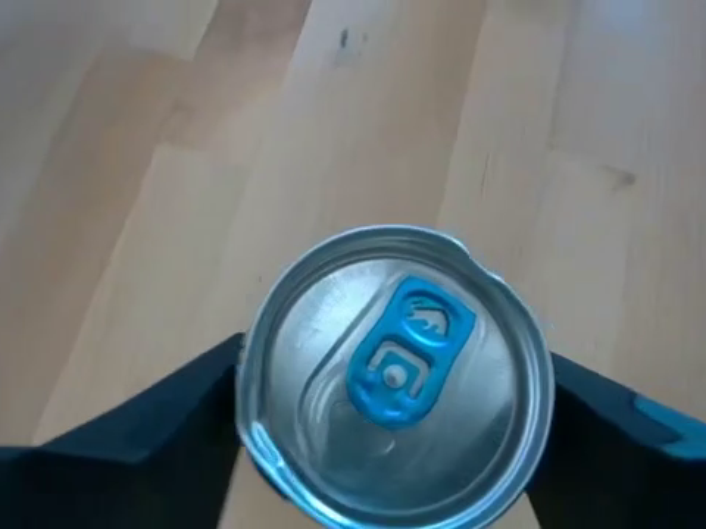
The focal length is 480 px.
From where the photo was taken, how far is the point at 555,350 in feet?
0.73

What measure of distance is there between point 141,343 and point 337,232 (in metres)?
0.10

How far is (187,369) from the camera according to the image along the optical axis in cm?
8.2

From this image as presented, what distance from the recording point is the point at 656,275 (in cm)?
24.0

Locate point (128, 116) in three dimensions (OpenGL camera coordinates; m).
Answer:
(-0.111, 0.073, -0.229)

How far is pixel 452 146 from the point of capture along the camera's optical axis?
9.68 inches

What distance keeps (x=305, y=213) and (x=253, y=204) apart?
25 mm

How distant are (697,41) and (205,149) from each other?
28.2cm

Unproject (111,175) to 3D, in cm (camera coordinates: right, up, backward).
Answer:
(-11.6, 4.3, -21.9)

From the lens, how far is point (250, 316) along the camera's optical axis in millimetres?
210

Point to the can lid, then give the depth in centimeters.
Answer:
[393, 373], 8.0 centimeters

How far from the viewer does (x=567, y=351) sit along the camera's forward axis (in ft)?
0.73

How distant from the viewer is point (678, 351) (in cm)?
23.1

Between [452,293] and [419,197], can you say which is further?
[419,197]

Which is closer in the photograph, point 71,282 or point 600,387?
point 600,387

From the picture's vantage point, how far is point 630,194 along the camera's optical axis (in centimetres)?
25.1

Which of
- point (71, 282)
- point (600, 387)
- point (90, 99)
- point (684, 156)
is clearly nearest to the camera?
point (600, 387)

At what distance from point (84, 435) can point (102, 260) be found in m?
0.17
